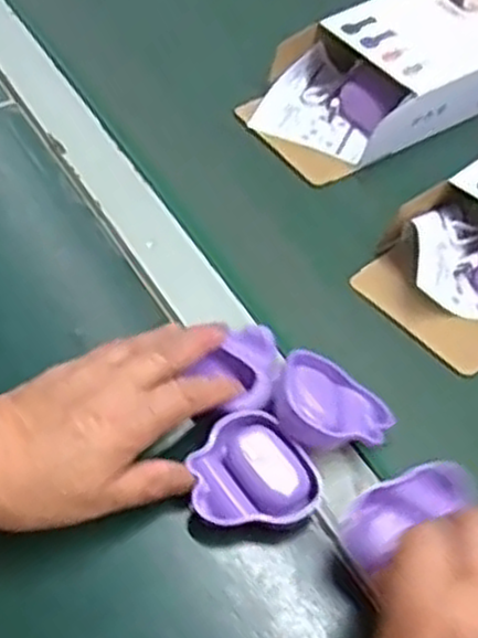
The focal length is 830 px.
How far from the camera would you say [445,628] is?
305mm

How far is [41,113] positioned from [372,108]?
229 millimetres

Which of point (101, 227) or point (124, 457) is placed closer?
point (124, 457)

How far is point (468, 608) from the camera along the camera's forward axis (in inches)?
12.25

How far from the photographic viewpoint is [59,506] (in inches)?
14.42

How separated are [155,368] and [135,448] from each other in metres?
0.044

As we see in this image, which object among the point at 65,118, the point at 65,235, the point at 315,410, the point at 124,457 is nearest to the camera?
the point at 124,457

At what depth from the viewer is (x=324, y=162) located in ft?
1.923

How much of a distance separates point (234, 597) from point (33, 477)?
113 mm

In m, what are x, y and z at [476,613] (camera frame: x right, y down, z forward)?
(0.087, 0.109, 0.310)

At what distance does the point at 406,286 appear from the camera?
1.722 feet

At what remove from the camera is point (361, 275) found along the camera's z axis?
0.525m

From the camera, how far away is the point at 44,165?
0.555m

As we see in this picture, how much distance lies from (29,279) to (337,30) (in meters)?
0.278

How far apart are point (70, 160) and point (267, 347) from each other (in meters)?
0.200

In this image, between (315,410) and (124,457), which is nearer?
(124,457)

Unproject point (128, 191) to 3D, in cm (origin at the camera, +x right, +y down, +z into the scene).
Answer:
(-7.1, -8.0, 53.1)

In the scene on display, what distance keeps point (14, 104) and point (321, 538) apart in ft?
1.215

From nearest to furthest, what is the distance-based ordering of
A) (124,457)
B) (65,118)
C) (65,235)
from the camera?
(124,457)
(65,235)
(65,118)

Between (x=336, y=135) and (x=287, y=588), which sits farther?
(x=336, y=135)

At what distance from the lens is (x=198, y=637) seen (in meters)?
0.375

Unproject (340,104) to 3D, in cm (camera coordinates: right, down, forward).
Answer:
(6.8, -14.8, 61.3)

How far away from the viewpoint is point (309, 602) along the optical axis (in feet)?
1.277
